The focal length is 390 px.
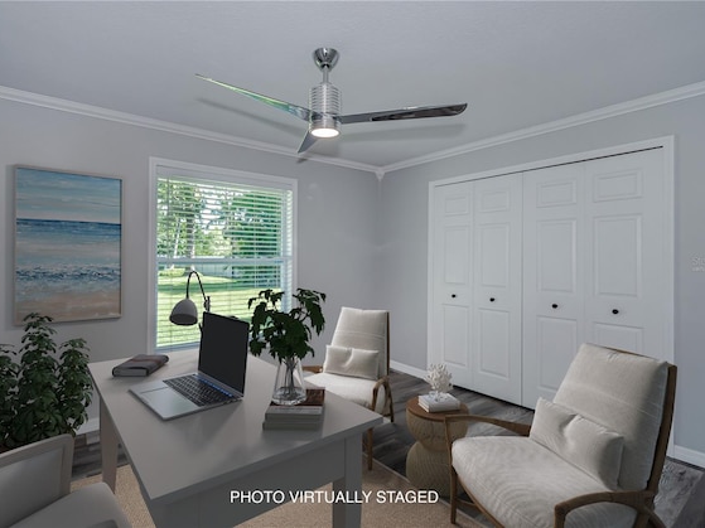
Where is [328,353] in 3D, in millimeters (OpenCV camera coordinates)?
(-206, 747, 3262)

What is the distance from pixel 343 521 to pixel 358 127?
122 inches

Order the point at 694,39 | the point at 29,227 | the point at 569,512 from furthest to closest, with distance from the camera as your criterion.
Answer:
1. the point at 29,227
2. the point at 694,39
3. the point at 569,512

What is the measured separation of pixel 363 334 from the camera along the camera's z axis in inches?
130

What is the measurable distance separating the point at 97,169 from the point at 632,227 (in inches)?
168

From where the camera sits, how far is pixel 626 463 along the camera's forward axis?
1.71 metres

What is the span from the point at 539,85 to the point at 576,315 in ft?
6.34

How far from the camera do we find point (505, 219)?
3967mm

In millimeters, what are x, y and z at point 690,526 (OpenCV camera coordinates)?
(1818, 1415, 2203)

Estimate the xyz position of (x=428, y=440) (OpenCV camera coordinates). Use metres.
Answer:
(0.46, 1.08, 2.41)

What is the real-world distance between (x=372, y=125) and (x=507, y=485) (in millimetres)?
2958

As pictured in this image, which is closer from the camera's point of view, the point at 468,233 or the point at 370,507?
the point at 370,507

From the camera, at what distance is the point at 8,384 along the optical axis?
7.26ft

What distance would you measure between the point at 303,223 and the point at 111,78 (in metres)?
2.27

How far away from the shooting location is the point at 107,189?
3.08 meters

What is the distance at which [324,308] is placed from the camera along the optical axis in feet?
15.1

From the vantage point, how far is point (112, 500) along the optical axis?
1475mm

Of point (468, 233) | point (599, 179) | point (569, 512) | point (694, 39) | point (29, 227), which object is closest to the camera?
point (569, 512)

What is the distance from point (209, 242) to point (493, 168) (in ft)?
9.59

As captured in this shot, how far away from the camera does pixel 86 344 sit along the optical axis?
301cm

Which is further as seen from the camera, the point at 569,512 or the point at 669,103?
the point at 669,103

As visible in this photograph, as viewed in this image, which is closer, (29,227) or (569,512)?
(569,512)

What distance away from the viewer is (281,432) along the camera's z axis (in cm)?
134
